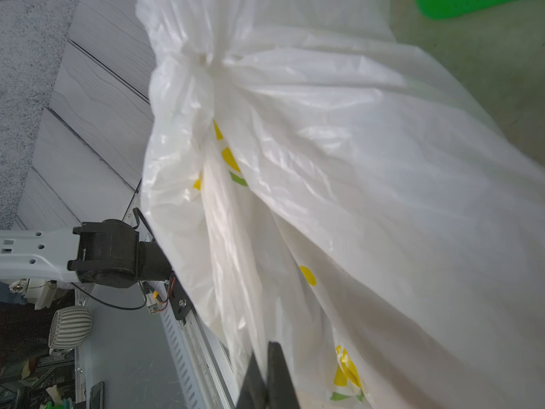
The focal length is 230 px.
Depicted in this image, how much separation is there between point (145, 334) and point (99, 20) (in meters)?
0.560

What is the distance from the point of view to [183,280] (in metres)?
0.107

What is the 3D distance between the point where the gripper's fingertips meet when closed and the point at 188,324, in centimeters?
33.1

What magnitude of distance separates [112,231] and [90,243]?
3.1 cm

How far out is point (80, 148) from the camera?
20.54 inches

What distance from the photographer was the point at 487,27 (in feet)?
0.667

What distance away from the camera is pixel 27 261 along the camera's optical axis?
277 mm

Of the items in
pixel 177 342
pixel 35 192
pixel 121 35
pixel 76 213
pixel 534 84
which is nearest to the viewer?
pixel 534 84

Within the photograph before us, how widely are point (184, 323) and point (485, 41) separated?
483mm

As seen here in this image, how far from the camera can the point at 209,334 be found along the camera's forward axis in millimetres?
332

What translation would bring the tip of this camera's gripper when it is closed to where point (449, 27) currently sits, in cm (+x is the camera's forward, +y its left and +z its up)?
(12.9, -16.3, 20.7)

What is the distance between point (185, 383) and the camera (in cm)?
34.0

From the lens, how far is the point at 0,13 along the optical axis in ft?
1.218

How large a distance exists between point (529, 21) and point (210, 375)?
1.556 ft

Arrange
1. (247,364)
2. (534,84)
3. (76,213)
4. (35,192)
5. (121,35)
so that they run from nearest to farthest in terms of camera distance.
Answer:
(247,364) < (534,84) < (121,35) < (35,192) < (76,213)

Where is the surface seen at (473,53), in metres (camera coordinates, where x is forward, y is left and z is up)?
(0.204, -0.170, 0.119)

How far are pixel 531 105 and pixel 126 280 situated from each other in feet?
1.544

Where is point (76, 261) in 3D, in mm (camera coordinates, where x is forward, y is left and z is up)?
(297, 262, -71)

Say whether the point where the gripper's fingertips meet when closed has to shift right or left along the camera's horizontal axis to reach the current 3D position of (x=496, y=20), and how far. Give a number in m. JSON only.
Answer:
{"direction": "right", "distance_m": 0.186}

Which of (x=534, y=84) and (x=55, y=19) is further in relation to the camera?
(x=55, y=19)

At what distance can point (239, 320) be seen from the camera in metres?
0.089

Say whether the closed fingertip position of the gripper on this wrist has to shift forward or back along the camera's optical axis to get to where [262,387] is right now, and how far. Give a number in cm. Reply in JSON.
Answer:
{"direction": "back", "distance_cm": 2.6}

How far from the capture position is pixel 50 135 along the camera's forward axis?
48.3cm

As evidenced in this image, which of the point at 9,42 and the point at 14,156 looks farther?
the point at 14,156

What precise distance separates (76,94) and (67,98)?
0.016m

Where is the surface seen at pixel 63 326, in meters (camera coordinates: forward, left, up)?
(0.582, 0.556, -0.302)

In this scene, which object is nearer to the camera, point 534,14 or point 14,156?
point 534,14
